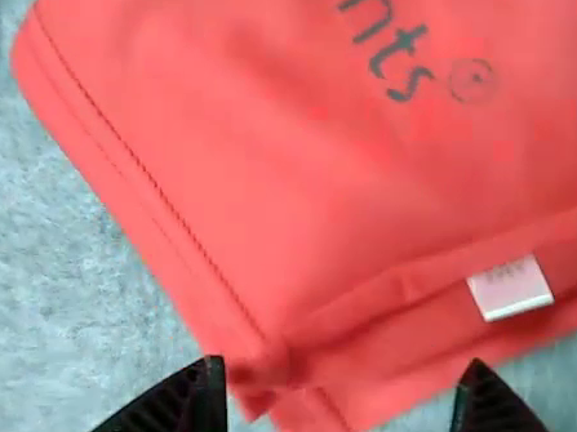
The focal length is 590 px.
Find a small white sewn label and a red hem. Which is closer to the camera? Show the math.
Small white sewn label: at (510, 289), depth ≈ 14.8 cm
Red hem: at (294, 421), depth ≈ 17.2 cm
Depths: 14.8 < 17.2
Closer: small white sewn label
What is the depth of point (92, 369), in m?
0.196
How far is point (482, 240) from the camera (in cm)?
15.0
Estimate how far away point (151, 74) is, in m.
0.157
